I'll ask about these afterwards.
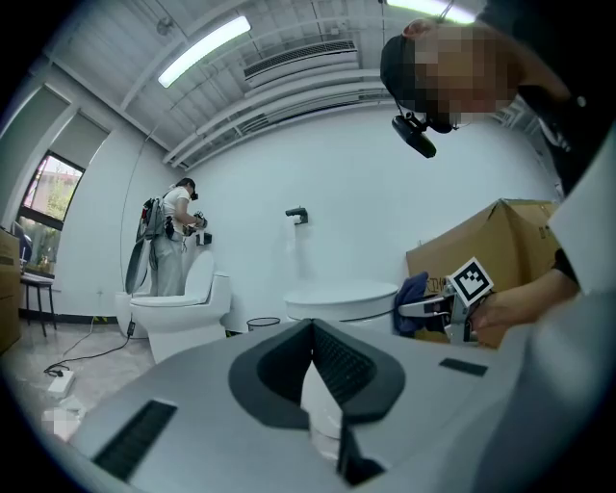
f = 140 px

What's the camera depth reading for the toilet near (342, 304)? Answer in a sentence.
From where the picture was taken, the toilet near (342, 304) is about 10.2 inches away.

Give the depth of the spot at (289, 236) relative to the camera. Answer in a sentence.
The estimated depth of the spot at (289, 236) from the camera is 44.5 inches.

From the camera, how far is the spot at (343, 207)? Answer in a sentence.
From the viewpoint of this photo, the spot at (343, 207) is 44.9 inches away.

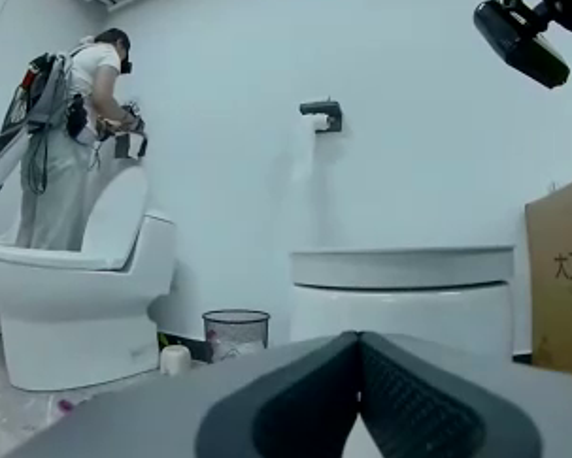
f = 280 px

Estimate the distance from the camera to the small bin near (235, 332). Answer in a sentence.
In this image, the depth of the small bin near (235, 332) is roughly 35.8 inches.

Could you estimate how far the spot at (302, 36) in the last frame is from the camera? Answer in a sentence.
The estimated depth of the spot at (302, 36) in the last frame from the camera is 49.6 inches.

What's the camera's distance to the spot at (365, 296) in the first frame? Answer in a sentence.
The spot at (365, 296) in the first frame sits 10.7 inches from the camera.

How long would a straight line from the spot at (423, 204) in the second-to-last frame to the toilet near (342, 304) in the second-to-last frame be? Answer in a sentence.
The straight-line distance between the spot at (423, 204) in the second-to-last frame and the toilet near (342, 304) in the second-to-last frame is 48.2 inches.

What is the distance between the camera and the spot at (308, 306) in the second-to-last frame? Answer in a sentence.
Judging by eye, the spot at (308, 306) in the second-to-last frame is 11.1 inches from the camera.

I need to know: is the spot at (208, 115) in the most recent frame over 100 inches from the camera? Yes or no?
No.

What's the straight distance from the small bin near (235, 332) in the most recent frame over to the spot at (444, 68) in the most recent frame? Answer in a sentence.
The small bin near (235, 332) in the most recent frame and the spot at (444, 68) in the most recent frame sit about 51.9 inches from each other.

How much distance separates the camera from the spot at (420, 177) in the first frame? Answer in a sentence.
Looking through the camera, the spot at (420, 177) in the first frame is about 40.4 inches away.

